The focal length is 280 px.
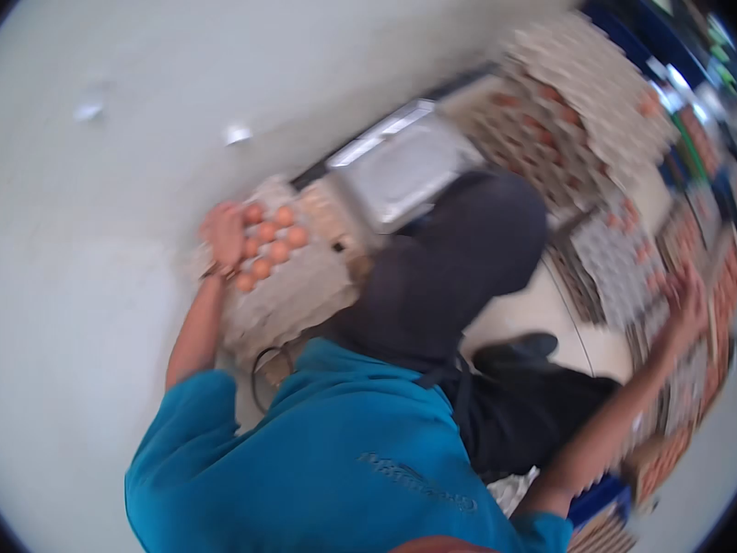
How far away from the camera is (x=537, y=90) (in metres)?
0.321

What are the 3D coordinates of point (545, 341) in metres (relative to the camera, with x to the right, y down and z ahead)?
(0.507, 0.189, 0.686)

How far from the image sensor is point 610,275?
52.4cm

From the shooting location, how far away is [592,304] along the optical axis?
0.606 metres

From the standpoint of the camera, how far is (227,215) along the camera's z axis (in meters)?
0.461

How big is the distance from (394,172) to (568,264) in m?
0.536

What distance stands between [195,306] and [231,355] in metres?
0.196

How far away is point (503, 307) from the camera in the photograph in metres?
0.788

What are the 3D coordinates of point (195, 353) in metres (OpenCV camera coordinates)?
(-0.251, 0.115, 0.348)

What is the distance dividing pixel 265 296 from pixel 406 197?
0.385m

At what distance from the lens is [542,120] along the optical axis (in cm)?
36.4

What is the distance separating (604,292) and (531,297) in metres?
0.245

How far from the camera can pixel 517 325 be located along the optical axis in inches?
31.30

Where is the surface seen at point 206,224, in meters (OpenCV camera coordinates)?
(-0.302, -0.096, 0.462)

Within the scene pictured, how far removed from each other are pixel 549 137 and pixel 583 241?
1.043 ft

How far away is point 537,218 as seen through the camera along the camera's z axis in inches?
12.04

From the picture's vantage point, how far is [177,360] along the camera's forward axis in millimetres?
327
